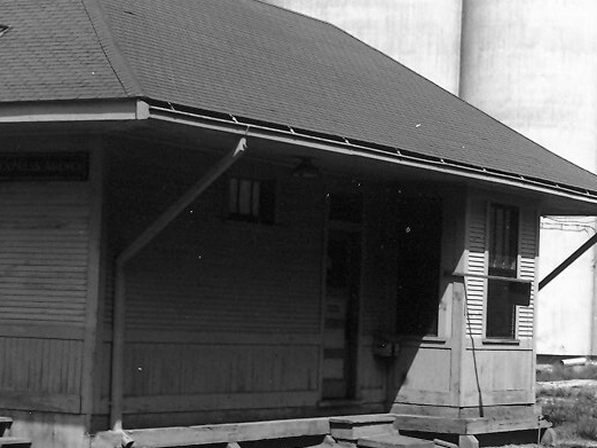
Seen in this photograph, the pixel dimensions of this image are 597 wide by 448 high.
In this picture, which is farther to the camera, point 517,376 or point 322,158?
point 517,376

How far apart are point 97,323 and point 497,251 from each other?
7.87 metres

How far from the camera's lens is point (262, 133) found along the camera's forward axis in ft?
47.8

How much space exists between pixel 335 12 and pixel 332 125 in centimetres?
3087

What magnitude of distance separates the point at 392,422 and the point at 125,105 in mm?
8027

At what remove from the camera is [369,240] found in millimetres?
19425

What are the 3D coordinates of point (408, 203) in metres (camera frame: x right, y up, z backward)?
(1.51, 0.28, -19.83)

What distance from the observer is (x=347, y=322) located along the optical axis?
19277mm

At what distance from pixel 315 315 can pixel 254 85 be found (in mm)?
3382

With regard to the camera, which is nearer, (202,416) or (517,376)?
(202,416)

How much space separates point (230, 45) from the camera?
18.0 metres

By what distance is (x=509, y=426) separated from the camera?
20.3 meters

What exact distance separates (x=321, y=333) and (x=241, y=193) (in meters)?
2.52

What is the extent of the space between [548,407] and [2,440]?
14.4 meters

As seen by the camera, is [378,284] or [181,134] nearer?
[181,134]

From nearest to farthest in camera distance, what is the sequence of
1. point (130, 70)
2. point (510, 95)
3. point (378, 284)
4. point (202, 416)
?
point (130, 70)
point (202, 416)
point (378, 284)
point (510, 95)

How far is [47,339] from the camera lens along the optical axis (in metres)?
14.6

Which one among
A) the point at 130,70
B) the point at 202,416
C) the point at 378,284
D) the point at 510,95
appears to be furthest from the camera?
the point at 510,95

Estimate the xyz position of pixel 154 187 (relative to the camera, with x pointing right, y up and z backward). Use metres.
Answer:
(-1.55, 0.40, -15.34)

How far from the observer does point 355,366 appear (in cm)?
1932

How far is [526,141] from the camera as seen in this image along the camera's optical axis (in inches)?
934

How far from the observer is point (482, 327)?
65.6ft

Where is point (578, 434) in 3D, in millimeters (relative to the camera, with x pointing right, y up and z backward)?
(4455, -3368, -22972)
